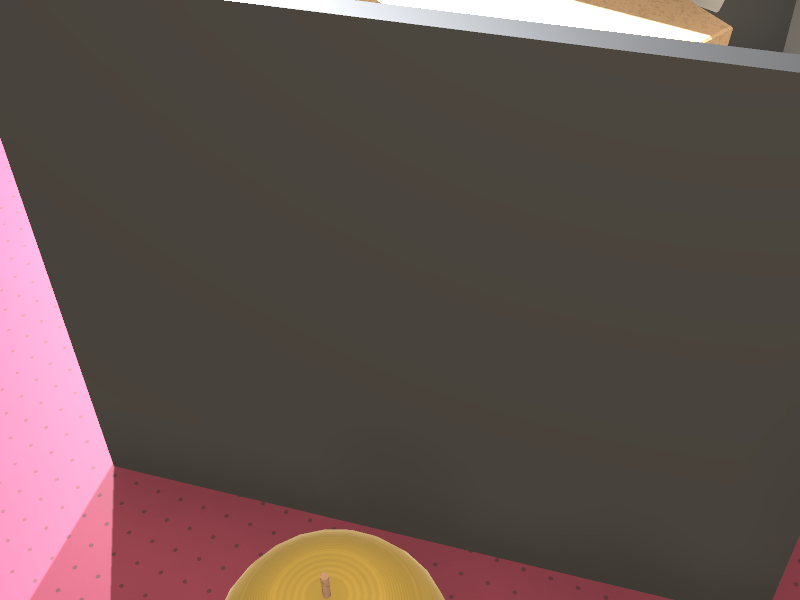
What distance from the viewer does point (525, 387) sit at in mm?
328

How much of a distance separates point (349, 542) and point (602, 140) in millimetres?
149

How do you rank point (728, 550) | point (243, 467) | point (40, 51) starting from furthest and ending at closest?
1. point (243, 467)
2. point (728, 550)
3. point (40, 51)

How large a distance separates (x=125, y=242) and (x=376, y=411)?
0.330ft

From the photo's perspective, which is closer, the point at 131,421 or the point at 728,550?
the point at 728,550

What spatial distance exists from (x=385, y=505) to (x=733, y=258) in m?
0.178

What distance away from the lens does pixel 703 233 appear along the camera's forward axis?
0.269m

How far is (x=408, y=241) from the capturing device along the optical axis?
30.0 cm

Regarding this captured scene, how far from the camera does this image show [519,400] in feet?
1.091

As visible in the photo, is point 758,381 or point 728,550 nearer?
point 758,381

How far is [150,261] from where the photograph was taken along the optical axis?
33.8 centimetres

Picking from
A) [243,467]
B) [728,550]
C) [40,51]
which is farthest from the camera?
[243,467]

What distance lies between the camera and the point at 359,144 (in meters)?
0.281

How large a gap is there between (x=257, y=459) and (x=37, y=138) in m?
0.148

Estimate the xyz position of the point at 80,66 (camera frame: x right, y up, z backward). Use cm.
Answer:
(-8.9, 6.5, -29.1)

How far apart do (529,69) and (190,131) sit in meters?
0.101

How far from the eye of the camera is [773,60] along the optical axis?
0.774 feet

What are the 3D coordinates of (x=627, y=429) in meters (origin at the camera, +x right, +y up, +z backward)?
(0.071, -0.041, -0.327)

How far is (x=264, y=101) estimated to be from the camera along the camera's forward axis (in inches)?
11.04

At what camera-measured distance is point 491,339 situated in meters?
0.317

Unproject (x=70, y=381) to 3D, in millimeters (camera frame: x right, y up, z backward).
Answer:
(-148, -37, -467)

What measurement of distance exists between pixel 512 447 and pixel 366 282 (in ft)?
0.262
